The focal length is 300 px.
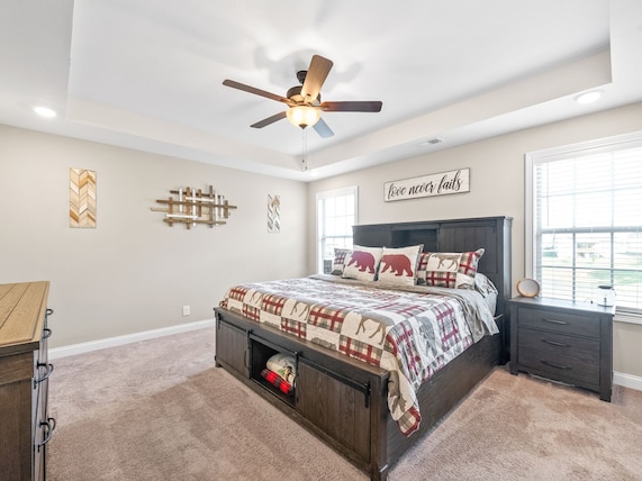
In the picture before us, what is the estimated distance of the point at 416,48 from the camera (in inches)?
88.1

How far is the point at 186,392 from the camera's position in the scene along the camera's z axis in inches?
100

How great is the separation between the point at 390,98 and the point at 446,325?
2198 millimetres

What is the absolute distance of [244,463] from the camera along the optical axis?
1.76 metres

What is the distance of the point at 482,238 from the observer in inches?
128

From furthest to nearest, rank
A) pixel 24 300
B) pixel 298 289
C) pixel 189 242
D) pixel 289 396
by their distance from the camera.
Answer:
1. pixel 189 242
2. pixel 298 289
3. pixel 289 396
4. pixel 24 300

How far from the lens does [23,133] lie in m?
3.18

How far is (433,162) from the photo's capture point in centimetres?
390

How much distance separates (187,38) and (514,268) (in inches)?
143

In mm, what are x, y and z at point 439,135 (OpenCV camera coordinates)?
(1298, -1152, 3296)

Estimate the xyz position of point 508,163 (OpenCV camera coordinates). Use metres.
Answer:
(2.04, -0.83, 3.24)

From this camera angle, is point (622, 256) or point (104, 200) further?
point (104, 200)

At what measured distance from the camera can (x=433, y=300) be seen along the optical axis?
234 centimetres

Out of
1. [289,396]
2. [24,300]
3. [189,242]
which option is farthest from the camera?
[189,242]

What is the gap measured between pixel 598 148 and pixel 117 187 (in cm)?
508

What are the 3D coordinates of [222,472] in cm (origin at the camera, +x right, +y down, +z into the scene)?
(-55, 129, 169)

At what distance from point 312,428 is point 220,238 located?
325 cm

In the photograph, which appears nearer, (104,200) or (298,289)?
(298,289)

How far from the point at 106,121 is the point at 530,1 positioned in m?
3.72

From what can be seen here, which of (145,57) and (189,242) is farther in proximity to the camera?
(189,242)

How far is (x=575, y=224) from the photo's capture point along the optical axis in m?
2.86

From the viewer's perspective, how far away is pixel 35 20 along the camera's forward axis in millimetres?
1694

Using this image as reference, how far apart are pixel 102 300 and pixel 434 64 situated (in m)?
4.23
